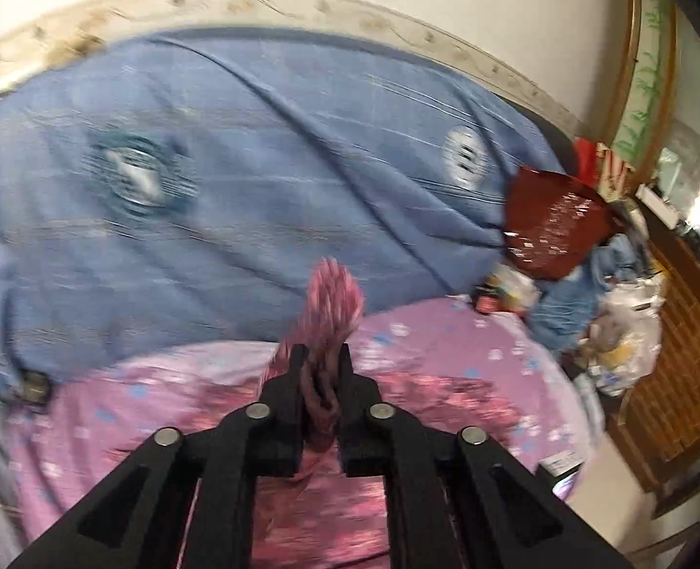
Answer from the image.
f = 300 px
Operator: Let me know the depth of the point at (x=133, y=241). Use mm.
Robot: Roughly 277mm from the viewpoint.
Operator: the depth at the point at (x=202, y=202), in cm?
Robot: The point at (x=202, y=202) sits about 30.6cm away.
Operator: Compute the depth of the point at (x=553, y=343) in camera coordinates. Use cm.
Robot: Maybe 54.8cm.
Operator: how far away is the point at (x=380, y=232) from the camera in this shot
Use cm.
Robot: Estimated at 44.2cm.
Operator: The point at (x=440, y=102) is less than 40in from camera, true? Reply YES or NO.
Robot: YES
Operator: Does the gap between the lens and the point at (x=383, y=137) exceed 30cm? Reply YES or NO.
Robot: YES
